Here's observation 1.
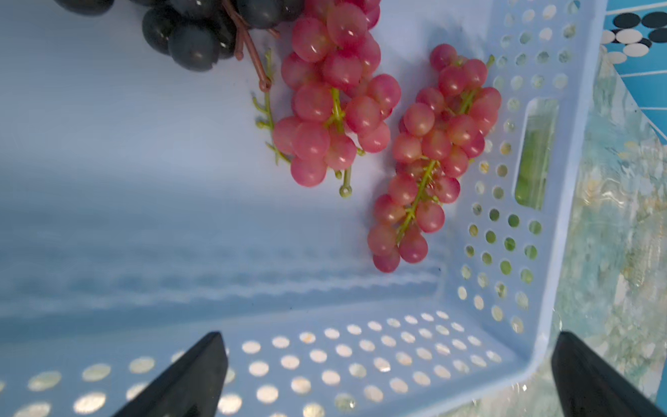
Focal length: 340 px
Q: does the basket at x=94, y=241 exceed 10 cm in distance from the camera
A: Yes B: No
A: A
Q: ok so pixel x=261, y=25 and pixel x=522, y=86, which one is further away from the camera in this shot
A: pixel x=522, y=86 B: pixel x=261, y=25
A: A
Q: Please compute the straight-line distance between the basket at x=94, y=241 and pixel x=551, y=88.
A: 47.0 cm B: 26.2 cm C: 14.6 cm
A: B
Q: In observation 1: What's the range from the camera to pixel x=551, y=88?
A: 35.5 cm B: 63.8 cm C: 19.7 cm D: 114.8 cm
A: C
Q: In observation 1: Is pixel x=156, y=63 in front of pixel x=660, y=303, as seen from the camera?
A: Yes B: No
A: A
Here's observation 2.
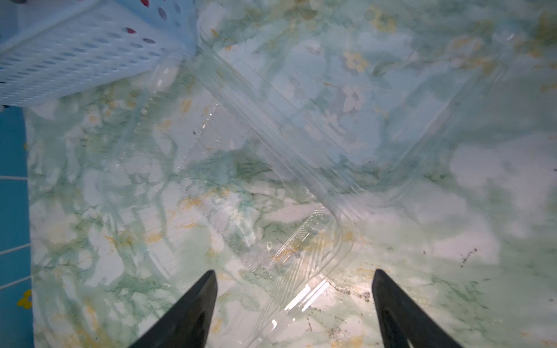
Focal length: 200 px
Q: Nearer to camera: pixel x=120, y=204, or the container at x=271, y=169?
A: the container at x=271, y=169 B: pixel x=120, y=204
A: A
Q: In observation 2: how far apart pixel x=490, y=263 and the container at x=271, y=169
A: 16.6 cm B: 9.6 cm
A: A
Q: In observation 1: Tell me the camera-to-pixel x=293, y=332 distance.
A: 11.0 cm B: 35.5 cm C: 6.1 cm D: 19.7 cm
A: D
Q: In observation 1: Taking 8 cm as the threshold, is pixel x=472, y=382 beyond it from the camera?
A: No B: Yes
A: B
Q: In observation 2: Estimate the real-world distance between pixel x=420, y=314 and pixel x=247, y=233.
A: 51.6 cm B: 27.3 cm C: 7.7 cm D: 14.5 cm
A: D
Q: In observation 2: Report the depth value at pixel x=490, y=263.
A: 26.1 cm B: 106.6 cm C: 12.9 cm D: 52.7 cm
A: C
